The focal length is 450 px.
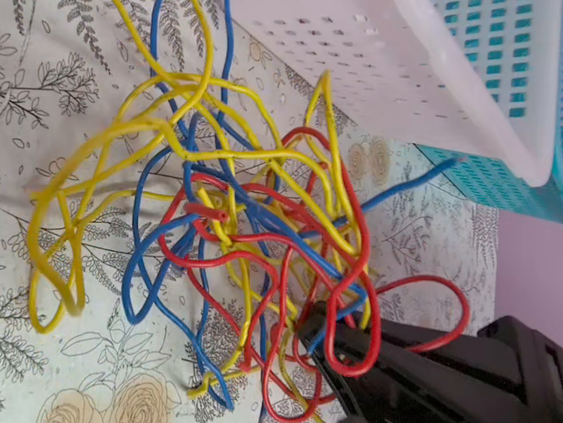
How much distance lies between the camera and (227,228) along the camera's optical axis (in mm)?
225

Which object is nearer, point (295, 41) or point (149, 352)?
point (149, 352)

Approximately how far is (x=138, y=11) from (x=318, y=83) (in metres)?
0.13

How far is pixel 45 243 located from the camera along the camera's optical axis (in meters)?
0.16

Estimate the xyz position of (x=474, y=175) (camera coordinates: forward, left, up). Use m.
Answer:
(0.502, -0.168, 0.033)

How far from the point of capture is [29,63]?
0.500ft

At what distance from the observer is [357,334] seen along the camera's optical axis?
0.705 feet

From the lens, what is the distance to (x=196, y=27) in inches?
9.10

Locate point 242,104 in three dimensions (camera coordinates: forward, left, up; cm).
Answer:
(26.5, 2.4, 5.8)

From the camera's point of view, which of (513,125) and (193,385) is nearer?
(193,385)

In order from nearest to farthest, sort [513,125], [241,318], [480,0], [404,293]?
[241,318] → [513,125] → [480,0] → [404,293]

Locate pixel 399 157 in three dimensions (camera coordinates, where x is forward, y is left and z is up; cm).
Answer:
(45.6, -9.7, 4.6)

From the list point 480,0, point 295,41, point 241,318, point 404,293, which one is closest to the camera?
point 295,41

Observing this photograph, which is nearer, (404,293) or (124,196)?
(124,196)

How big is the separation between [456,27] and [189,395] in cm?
32.1

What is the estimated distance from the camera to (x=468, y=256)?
0.63 metres

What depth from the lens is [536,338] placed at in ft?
0.82

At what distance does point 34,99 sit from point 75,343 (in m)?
0.10

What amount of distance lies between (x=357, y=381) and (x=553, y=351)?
3.43 inches

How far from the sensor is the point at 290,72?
0.31 meters

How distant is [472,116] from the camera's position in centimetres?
23.6

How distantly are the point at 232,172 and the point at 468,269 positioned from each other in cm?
46.9

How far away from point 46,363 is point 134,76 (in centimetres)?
12.4
